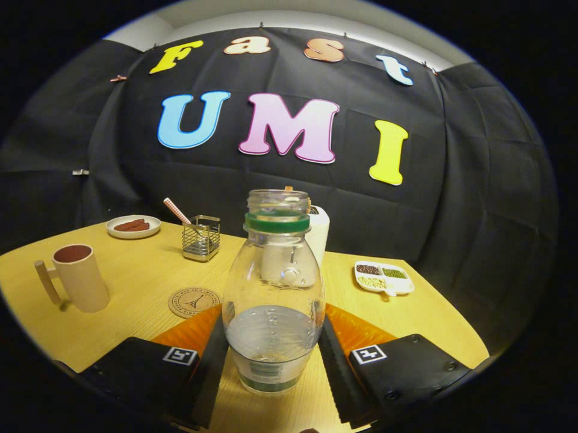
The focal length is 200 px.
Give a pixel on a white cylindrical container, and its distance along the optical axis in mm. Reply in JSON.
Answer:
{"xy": [320, 235], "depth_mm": 358}

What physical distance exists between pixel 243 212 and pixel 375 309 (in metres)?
0.554

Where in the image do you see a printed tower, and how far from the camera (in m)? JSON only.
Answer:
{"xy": [192, 300], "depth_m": 0.254}

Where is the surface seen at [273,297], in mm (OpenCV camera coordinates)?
(-7, 46, 89)

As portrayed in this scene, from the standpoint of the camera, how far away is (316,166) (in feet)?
2.176

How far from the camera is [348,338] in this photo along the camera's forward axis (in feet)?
0.279

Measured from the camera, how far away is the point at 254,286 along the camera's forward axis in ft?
0.298

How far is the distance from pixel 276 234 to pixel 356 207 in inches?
25.69

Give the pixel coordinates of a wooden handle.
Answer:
[47, 282]

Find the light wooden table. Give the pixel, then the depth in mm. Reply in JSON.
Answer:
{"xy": [136, 289], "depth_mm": 239}

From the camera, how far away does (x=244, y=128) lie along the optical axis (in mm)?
636

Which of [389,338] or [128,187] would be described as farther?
[128,187]

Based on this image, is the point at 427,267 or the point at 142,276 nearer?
the point at 142,276

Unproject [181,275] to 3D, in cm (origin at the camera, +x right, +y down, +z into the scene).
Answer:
(-20.9, 13.1, 32.9)

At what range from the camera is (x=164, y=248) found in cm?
44.3

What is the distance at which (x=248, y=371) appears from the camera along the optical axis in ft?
0.308

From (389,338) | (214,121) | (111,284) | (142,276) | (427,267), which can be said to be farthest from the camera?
(427,267)

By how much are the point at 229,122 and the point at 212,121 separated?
71 millimetres

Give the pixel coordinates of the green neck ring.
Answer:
(277, 225)

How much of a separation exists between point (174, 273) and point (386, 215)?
72.2 cm

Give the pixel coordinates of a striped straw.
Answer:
(178, 212)

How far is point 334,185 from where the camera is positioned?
0.677 meters

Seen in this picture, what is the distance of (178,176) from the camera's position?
676mm
